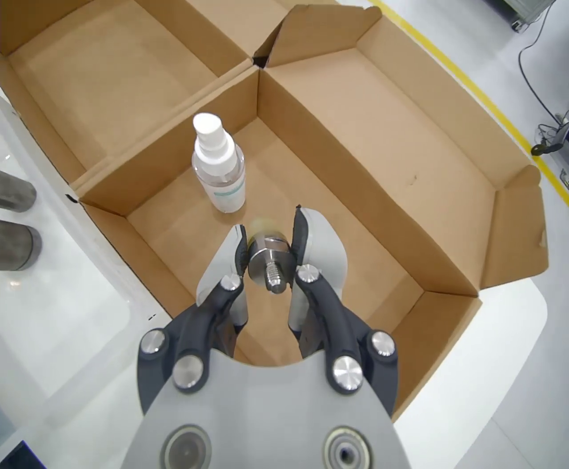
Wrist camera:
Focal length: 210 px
Query: For this image, determine the depth of point (160, 18). Use centimetres. Digits only.
Result: 27.6
Query: Length of the straight line joining point (206, 117) and the small metal bolt seen at (266, 260) in centimetres? Digits only.
Result: 8.4
Query: Measure point (125, 179) to point (160, 18), straight line. Use centimetres. Digits only.
Result: 25.8
Query: Point (98, 68) nearer to the lens than the small metal bolt seen at (266, 260)?
Result: No
Query: How much is the distance from point (334, 22) to point (98, 68) in centimetres? Digits only.
Result: 30.7
Query: Less than 50 centimetres from the camera: is that where point (334, 22) is?
Result: Yes
